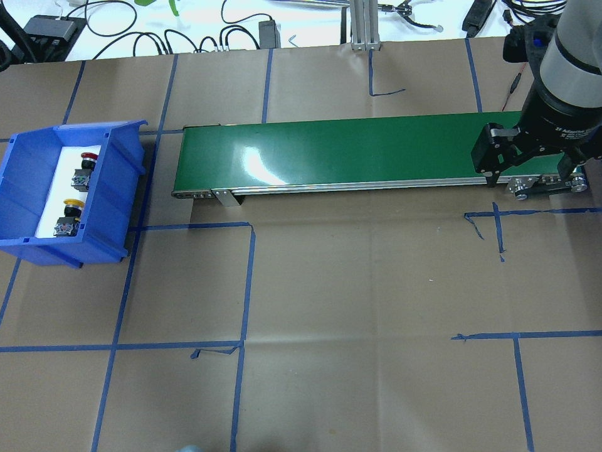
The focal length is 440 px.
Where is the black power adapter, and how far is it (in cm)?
(269, 36), 120.8 cm
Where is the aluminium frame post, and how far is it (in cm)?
(364, 22), 99.5 cm
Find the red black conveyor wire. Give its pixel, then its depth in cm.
(512, 88), 99.6 cm
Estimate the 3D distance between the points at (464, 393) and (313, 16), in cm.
105.1
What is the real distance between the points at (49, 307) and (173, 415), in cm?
33.9
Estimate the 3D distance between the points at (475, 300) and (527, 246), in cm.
15.1
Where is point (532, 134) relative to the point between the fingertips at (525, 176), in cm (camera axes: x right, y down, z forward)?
-3.6, -2.9, -11.4
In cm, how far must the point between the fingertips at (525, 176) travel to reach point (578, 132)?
14.5
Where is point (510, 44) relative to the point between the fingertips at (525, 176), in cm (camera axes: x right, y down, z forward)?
-5.4, -12.2, -10.4
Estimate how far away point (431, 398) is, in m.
0.740
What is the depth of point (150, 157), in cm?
98.1
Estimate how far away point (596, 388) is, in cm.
73.7
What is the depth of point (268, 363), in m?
0.776
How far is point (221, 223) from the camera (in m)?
0.903
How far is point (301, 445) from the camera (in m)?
0.721
